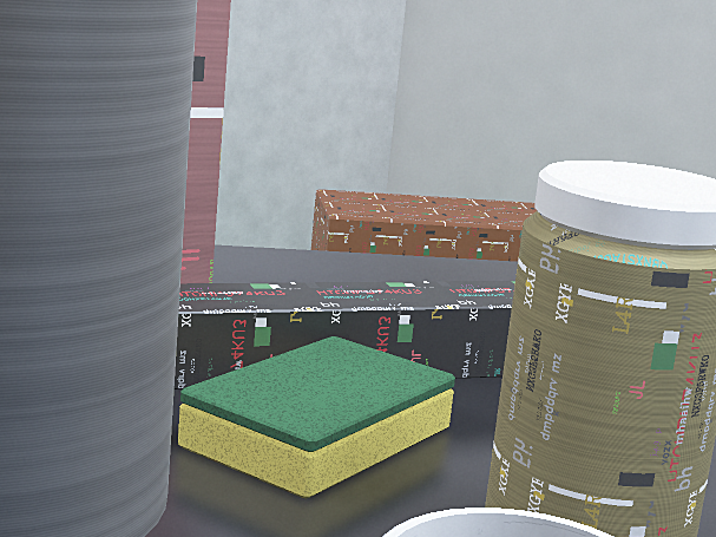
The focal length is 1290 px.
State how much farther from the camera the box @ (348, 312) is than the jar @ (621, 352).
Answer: 0.230 m
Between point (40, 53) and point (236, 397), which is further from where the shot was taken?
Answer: point (236, 397)
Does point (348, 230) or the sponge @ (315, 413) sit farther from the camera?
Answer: point (348, 230)
